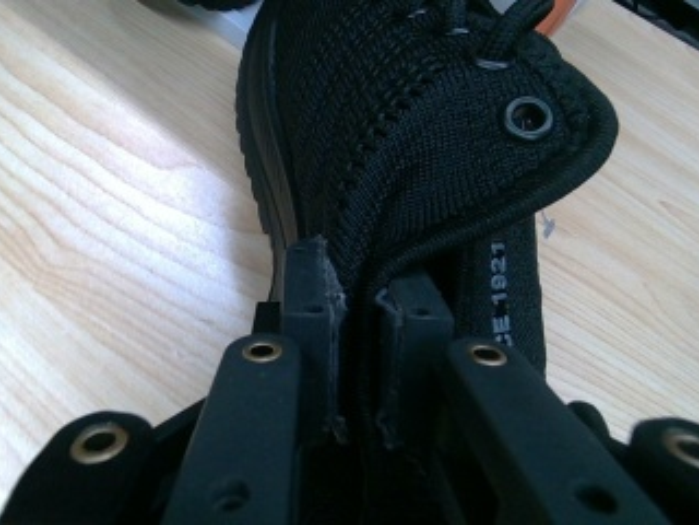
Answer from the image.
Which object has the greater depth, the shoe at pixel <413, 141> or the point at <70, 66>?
the point at <70, 66>
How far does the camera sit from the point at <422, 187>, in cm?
9.5 centimetres
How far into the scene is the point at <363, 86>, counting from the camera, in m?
0.107 metres
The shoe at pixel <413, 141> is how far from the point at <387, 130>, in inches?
0.2 inches
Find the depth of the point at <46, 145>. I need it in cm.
19.5 centimetres
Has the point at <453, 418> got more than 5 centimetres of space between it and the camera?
yep
